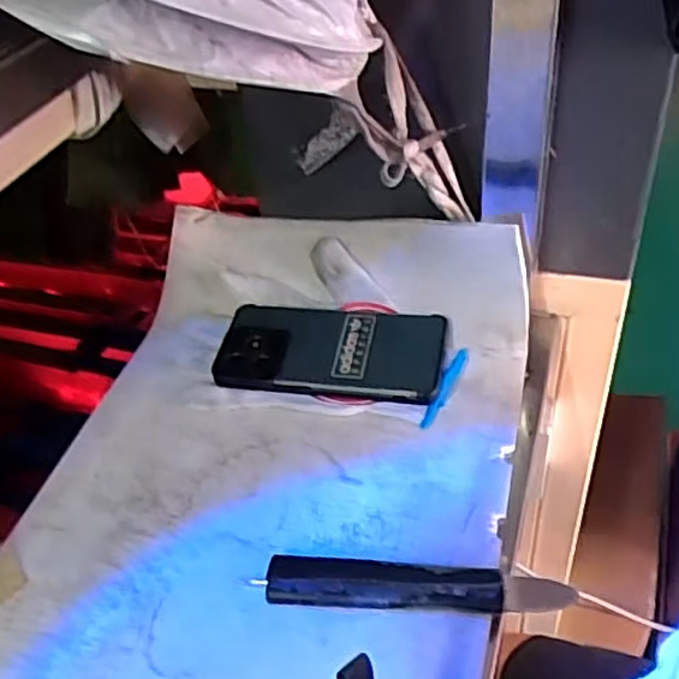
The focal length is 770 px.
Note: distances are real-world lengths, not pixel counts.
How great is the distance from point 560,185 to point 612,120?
0.197 ft

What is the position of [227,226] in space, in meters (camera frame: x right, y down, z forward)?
(-0.093, -0.094, 0.639)

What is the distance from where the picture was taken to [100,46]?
33.3 cm

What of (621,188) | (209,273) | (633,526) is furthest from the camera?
(633,526)

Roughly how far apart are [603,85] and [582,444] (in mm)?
350

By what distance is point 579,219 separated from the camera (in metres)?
0.565

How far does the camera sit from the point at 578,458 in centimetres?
73.6

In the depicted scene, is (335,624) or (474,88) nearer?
(335,624)

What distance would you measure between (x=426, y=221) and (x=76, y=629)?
0.359 meters

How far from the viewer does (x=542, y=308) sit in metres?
0.623

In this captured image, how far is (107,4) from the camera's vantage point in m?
0.331

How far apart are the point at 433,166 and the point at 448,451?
188 mm

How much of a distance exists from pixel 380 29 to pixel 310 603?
0.321 meters

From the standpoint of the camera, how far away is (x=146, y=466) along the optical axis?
513mm

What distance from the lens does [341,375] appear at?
54.6 cm

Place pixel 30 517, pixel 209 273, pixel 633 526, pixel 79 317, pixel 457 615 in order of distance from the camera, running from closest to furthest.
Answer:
1. pixel 457 615
2. pixel 30 517
3. pixel 209 273
4. pixel 79 317
5. pixel 633 526

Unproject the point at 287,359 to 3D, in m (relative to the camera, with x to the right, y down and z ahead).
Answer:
(-0.038, 0.015, 0.559)

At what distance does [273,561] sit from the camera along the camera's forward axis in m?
0.443

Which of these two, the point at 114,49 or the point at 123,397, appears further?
the point at 123,397

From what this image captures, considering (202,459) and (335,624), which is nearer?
(335,624)

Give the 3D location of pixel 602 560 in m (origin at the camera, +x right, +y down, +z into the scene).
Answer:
(0.320, 0.269, 0.938)

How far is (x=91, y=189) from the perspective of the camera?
700 millimetres

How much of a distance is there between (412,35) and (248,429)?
33.3 centimetres
